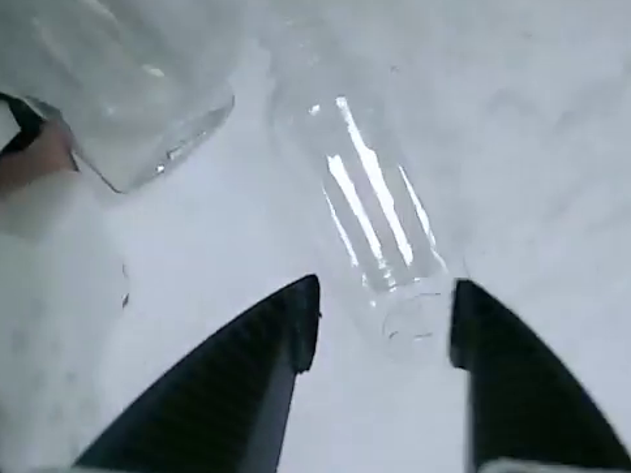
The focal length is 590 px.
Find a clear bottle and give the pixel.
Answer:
(373, 216)

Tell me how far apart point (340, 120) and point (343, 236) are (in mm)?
42

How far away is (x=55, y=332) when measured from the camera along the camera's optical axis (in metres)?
0.216

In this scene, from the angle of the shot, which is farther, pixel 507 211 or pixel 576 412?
pixel 507 211

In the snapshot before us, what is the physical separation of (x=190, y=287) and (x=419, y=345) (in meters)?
0.092

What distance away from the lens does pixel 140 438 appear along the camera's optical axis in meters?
0.089

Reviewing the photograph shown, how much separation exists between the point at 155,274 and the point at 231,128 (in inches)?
2.40

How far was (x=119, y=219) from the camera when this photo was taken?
0.677 feet

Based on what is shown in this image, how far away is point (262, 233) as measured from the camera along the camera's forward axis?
0.213m

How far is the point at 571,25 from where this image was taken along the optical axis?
19.4cm

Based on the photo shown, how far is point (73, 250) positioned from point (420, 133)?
4.91 inches

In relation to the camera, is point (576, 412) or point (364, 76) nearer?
point (576, 412)

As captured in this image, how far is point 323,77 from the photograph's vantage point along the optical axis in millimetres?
193

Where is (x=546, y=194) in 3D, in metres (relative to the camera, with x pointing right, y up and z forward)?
(0.087, 0.016, 0.216)

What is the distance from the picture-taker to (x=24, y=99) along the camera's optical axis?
0.187m

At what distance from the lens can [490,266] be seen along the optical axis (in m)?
0.225

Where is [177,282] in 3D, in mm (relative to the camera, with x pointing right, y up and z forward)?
(-50, -17, 219)
